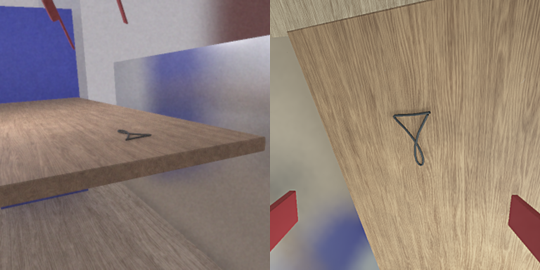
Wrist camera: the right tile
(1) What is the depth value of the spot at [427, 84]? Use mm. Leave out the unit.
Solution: 270
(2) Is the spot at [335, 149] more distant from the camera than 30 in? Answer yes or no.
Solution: no
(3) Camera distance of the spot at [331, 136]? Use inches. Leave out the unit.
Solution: 16.4
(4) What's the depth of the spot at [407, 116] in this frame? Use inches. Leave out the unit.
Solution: 12.1
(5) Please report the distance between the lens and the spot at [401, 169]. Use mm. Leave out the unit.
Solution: 379
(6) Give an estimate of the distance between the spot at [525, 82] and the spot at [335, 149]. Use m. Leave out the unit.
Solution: 0.378
